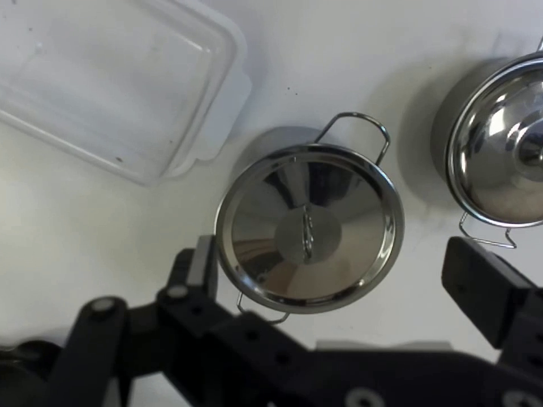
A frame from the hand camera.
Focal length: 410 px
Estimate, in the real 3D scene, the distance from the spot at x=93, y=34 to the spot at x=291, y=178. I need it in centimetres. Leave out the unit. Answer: 15.3
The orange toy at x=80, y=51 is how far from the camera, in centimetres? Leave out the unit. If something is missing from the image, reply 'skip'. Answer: skip
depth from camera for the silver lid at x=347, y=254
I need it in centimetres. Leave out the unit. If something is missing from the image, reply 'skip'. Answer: 21.6
